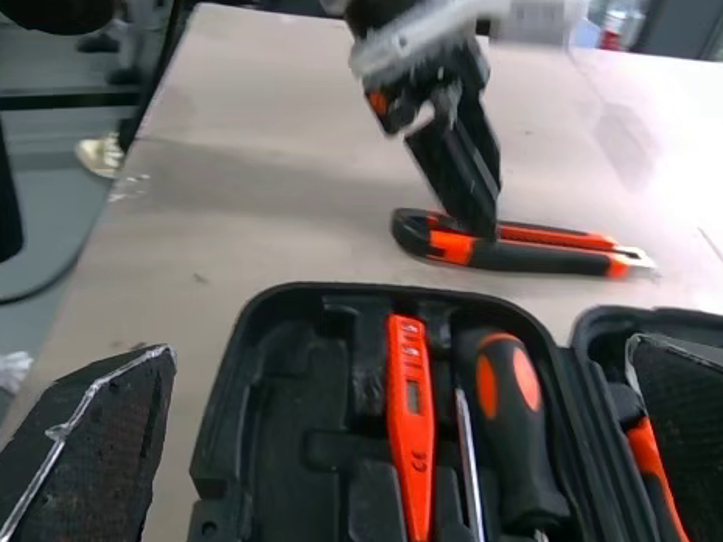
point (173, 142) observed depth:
41.2 centimetres
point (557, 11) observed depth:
29.0 centimetres
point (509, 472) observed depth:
22.1 centimetres
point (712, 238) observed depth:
37.4 centimetres
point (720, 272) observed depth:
34.8 centimetres
